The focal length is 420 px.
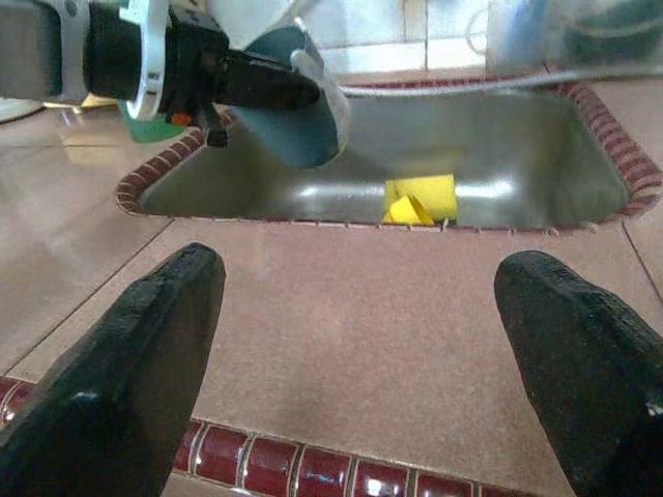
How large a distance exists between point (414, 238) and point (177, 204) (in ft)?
0.87

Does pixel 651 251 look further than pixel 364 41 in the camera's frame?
No

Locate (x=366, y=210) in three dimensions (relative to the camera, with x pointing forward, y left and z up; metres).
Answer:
(0.574, -0.046, 0.044)

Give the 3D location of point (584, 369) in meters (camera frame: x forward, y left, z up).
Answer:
(0.068, -0.041, -0.021)

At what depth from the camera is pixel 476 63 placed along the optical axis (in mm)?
548

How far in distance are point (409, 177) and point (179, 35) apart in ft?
1.35

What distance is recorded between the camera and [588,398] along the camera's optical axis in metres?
0.07

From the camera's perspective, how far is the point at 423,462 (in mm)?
136

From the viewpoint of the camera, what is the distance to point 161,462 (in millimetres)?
67

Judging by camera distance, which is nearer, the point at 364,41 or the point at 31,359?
the point at 31,359

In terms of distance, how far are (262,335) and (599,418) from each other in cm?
14.9

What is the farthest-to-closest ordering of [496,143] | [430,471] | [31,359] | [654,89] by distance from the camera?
[496,143] > [654,89] > [31,359] > [430,471]

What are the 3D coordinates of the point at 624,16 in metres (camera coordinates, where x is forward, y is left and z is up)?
(0.404, -0.282, 0.219)

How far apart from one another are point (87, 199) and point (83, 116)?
309 mm

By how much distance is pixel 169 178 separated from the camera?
40.6cm

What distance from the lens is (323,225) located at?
267mm

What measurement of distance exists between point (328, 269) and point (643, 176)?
0.720 feet

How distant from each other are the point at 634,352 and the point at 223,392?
0.15 m

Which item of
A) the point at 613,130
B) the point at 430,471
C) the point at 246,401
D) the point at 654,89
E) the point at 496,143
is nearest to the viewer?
the point at 430,471

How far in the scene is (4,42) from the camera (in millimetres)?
178

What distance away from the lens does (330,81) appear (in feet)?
0.98

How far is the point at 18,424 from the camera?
5.1 cm

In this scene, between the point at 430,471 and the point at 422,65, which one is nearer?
the point at 430,471
